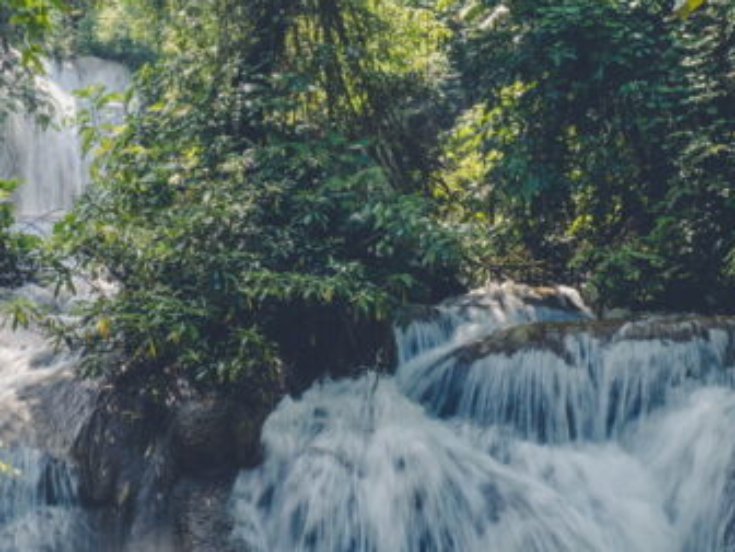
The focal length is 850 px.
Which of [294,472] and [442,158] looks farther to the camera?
[442,158]

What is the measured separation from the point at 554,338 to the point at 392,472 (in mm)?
2108

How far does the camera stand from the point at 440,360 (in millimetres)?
8113

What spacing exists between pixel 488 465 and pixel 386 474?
34.0 inches

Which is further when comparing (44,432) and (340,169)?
(340,169)

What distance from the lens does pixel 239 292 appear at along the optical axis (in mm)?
7018

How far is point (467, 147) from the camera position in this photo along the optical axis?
10.3 meters

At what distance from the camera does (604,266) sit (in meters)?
9.01

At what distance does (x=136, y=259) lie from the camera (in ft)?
23.8

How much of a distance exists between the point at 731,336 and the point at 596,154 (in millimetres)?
2839

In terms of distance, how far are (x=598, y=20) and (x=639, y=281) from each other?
2790 millimetres

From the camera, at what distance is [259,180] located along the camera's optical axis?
779cm

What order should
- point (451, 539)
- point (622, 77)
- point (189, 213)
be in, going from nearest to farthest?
point (451, 539) → point (189, 213) → point (622, 77)

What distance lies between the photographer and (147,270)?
720 cm

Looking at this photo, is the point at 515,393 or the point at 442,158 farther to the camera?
the point at 442,158

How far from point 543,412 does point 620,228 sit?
327 centimetres

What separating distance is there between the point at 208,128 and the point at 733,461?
17.5 feet

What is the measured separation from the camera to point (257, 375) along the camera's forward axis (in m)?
7.03

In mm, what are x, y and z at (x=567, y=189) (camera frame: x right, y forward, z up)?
(2257, 9781, 979)

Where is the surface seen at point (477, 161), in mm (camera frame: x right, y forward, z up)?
(1346, 10530, 1408)

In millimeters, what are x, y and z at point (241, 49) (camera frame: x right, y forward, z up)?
(-1255, 8427, 2254)

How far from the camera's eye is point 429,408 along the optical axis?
783cm

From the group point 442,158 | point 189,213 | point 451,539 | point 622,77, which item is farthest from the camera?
point 442,158
